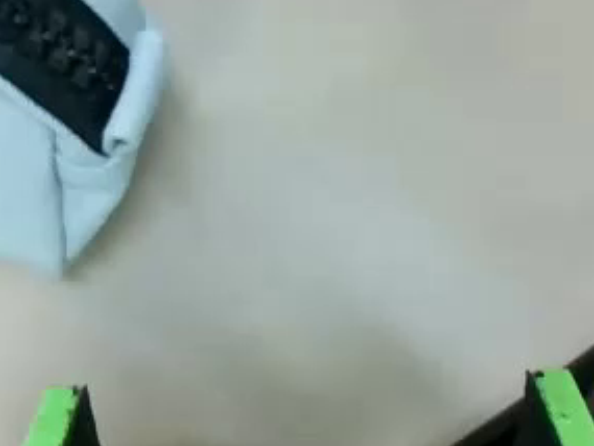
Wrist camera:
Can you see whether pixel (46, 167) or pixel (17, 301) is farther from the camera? pixel (17, 301)
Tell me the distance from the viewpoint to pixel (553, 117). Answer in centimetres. 27.0
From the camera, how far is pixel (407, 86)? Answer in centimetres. 26.2
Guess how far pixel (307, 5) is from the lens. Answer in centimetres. 25.9
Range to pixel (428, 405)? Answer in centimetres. 25.4
